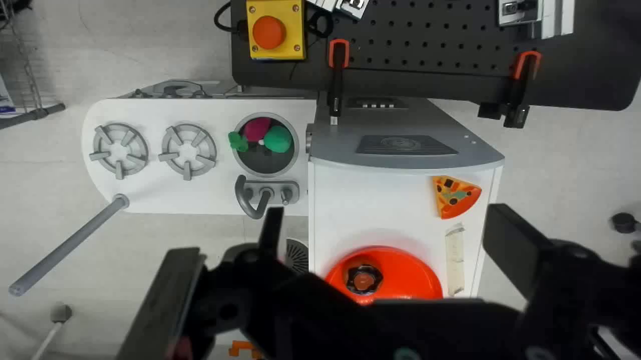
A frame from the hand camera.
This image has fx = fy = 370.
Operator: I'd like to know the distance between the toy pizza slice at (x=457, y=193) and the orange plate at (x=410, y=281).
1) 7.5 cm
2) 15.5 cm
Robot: 2
